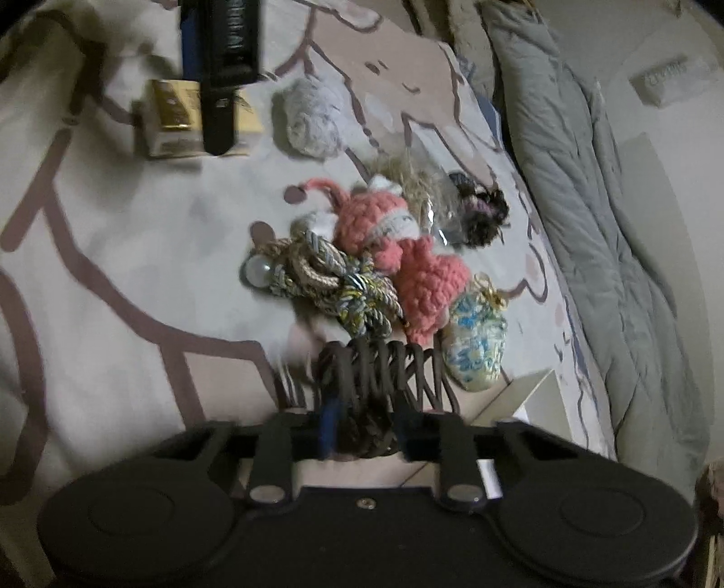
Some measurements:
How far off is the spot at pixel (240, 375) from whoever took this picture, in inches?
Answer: 6.5 inches.
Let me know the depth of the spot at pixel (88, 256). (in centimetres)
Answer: I'd estimate 12.1 centimetres.
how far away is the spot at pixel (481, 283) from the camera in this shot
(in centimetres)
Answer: 33.2 centimetres, roughly.
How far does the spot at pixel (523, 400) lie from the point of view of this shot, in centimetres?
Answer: The depth is 26.8 centimetres.
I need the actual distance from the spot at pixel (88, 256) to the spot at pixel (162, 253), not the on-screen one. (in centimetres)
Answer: It comes to 4.2 centimetres.
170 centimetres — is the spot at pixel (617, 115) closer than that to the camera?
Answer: Yes.
